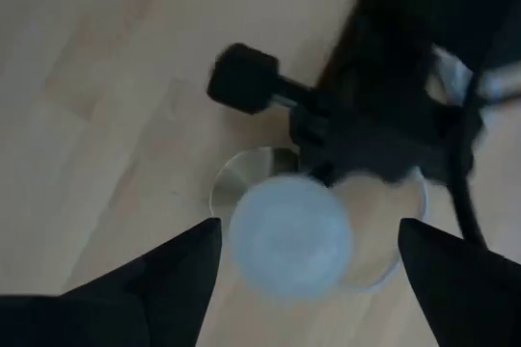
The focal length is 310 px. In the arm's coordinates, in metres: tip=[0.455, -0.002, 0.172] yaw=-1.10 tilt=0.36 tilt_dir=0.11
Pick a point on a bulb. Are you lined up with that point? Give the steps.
Bulb: at (291, 242)
Spot straight below the gripper: (265, 191)
Gap right in the picture ≈ -0.001 m
Gap up in the picture ≈ -0.013 m
Picture right, in the arm's axes = (cos(yaw), sin(yaw)) = (cos(-1.10), sin(-1.10)) = (0.454, -0.891)
Picture up, in the arm's axes = (-sin(yaw), cos(yaw)) = (0.891, 0.454)
Move = gap right × picture right + gap up × picture up = -0.001 × (0.454, -0.891) + (-0.013) × (0.891, 0.454) = (-0.012, -0.005) m
Target = tip + move = (0.455, -0.002) + (-0.012, -0.005) = (0.443, -0.007) m
Length of the move = √((-0.012)² + (-0.005)²) = 0.013 m
Lined up (within 0.02 m)? 0.013 < 0.02, so yes
